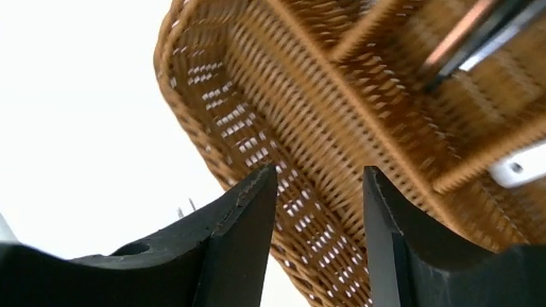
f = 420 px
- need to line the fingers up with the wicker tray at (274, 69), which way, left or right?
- Left.
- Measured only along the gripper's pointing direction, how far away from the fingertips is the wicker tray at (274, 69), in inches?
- Approx. 5.6 in.
